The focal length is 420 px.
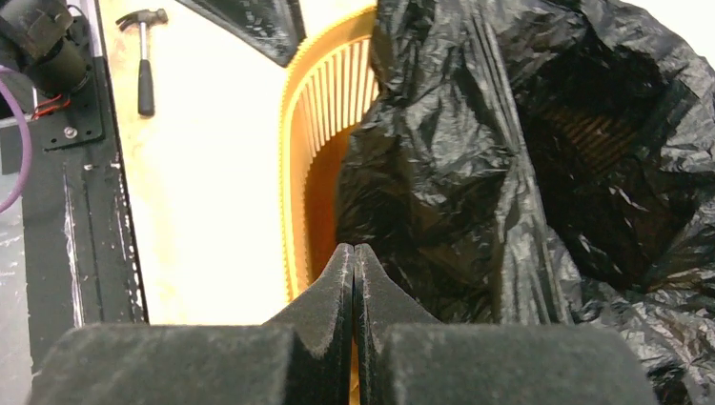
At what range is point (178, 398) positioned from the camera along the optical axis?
30 millimetres

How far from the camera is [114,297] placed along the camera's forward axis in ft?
1.453

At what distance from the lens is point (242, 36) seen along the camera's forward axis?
0.197 metres

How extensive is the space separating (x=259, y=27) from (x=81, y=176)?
16.25 inches

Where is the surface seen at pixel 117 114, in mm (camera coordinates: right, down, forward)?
(-307, -112, 528)

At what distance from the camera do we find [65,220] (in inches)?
18.41

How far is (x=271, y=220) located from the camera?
0.492 metres

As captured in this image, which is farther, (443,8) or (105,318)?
(105,318)

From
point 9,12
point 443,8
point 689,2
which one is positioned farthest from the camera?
point 689,2

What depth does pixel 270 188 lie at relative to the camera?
50.7cm

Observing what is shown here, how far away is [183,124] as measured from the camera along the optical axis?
53.0cm

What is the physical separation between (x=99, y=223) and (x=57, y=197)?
0.060m

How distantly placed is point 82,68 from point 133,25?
0.107 meters

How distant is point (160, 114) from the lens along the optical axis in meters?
0.532

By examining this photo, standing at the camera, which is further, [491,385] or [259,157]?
[259,157]

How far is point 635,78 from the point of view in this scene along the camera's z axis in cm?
22.4

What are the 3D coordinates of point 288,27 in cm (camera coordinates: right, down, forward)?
(-3.3, -8.4, 19.9)

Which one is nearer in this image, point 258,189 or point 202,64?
point 258,189

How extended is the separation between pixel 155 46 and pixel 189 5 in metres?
0.447

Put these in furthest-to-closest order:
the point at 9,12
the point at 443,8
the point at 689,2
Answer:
the point at 689,2, the point at 9,12, the point at 443,8

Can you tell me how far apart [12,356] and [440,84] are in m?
0.499

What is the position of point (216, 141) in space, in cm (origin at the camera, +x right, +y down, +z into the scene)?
(-17.8, -7.7, 52.4)

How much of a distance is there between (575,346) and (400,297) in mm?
62
